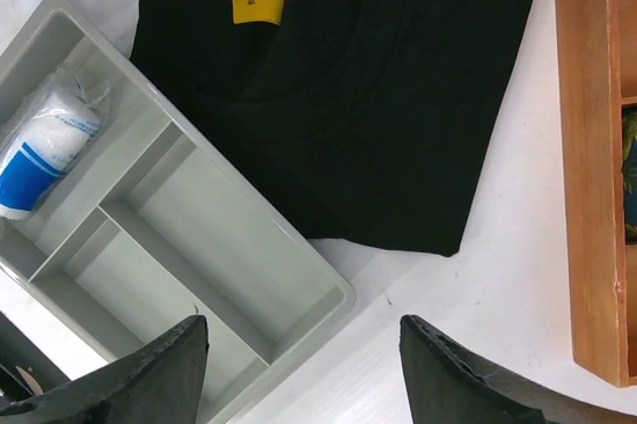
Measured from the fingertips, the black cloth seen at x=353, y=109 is 15.6 centimetres away.
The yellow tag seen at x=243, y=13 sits 18.8 centimetres from the gripper's fingertips.
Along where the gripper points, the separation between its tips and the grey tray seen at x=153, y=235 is 11.9 centimetres.
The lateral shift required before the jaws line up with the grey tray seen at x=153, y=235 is 9.7 centimetres to the left.
